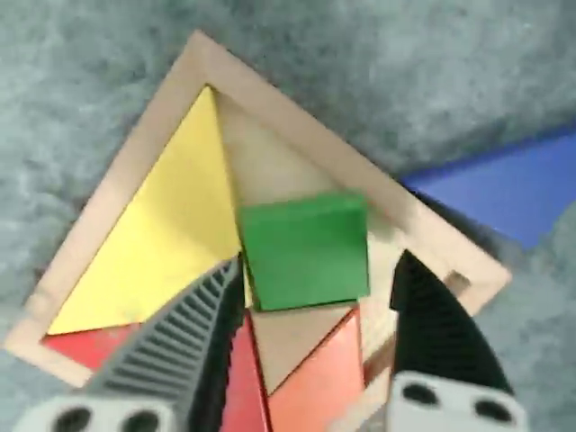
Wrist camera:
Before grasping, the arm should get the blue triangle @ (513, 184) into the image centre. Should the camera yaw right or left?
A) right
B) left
A
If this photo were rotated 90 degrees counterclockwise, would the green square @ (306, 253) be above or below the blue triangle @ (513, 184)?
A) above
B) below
B
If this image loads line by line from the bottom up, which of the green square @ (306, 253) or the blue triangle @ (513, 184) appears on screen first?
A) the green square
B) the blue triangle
A
